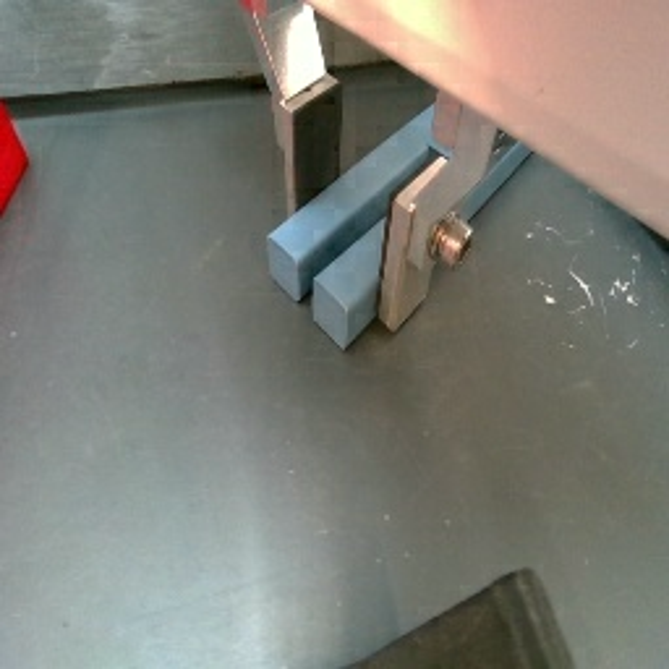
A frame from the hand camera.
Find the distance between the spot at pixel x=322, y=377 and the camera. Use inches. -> 5.1 in.
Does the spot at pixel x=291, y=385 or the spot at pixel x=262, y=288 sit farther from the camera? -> The spot at pixel x=262, y=288.
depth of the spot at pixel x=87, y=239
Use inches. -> 6.3 in.
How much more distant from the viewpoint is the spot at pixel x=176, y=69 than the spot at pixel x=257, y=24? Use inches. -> 3.6 in.
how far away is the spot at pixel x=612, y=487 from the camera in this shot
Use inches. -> 4.5 in.
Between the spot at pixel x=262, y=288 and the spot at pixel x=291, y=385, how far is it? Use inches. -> 1.3 in.
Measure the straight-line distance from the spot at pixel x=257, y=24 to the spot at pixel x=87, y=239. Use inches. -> 3.8 in.
